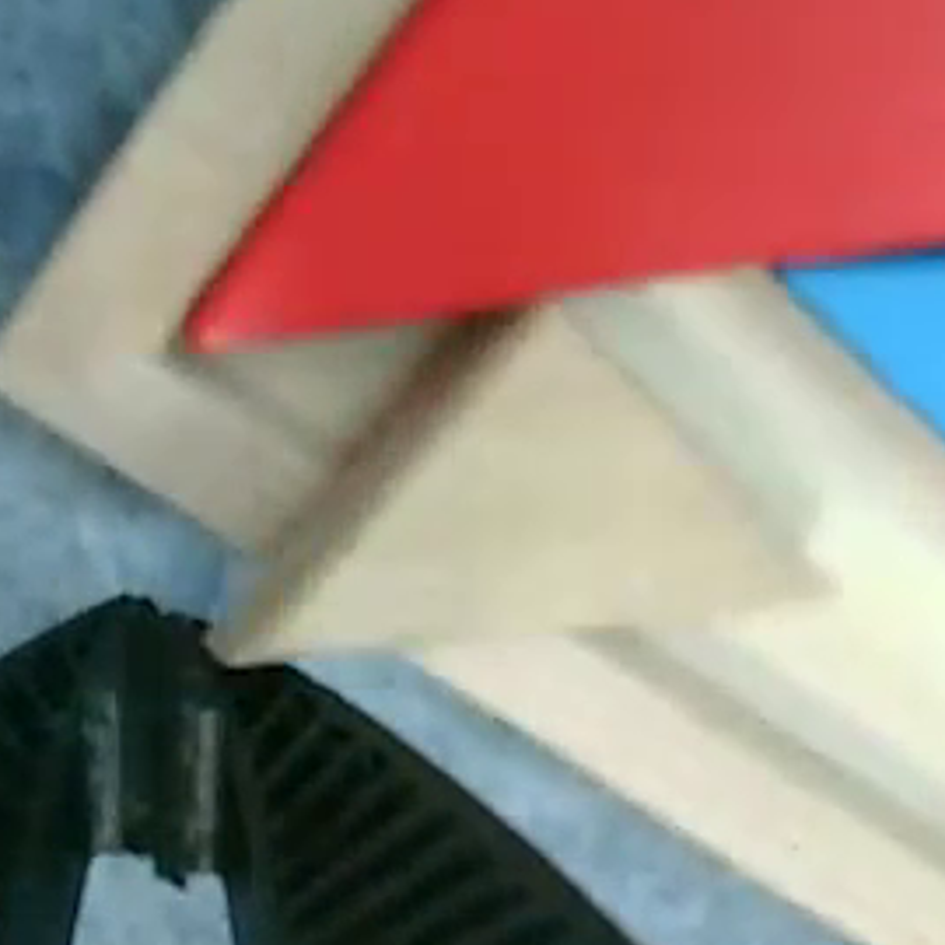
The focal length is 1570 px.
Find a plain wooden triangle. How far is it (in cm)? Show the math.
Location: (526, 495)
Edges: (493, 323), (519, 630)
Apparent size = √((519 - 493)² + (630 - 323)²) = 308 px
True size ≈ 2.4 cm
Distance = focal length · true size / apparent size = 1570 · 2.4 / 308 = 12.2 cm
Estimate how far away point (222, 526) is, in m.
0.127
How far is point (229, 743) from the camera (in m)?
0.109
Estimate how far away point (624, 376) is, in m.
0.114
